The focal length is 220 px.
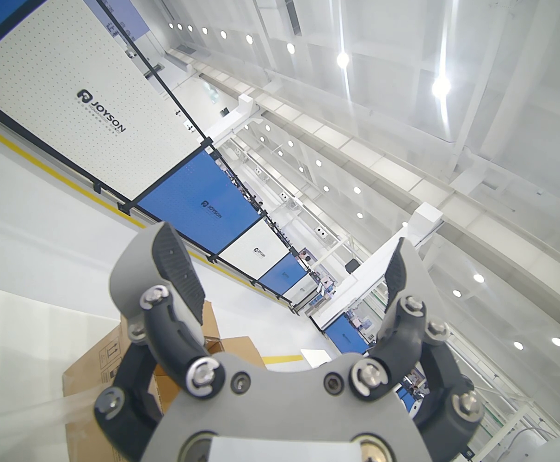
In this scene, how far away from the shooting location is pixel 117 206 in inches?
87.61

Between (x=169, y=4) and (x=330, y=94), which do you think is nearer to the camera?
(x=330, y=94)

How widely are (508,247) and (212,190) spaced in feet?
27.16

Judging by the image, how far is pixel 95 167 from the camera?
193.7 centimetres

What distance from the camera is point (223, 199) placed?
2929 millimetres

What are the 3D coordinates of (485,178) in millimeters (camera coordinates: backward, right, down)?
(-6891, 6945, -1781)

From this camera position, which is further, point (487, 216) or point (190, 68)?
point (190, 68)

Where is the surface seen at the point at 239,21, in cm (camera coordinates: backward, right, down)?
(-1051.8, -210.2, -1054.0)

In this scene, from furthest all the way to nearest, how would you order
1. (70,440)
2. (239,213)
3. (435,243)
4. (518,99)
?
(435,243) > (518,99) > (239,213) > (70,440)

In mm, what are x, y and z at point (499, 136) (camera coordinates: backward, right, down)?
(-5821, 6459, -2786)

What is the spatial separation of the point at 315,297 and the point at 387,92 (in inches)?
309.70

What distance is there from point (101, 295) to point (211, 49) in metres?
17.54

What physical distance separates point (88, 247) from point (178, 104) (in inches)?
55.20

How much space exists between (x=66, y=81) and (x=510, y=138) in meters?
9.27

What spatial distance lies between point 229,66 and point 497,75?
1386.3cm

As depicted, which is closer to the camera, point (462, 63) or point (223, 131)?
point (462, 63)

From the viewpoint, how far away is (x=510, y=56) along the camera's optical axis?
4.35 metres

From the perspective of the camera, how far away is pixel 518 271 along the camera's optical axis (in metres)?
6.31

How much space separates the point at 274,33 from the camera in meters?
9.54

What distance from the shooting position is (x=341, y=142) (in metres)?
9.54

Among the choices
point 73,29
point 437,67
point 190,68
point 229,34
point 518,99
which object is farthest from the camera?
point 190,68

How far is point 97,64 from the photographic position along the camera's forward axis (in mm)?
1517

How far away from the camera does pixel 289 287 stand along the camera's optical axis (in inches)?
226.15
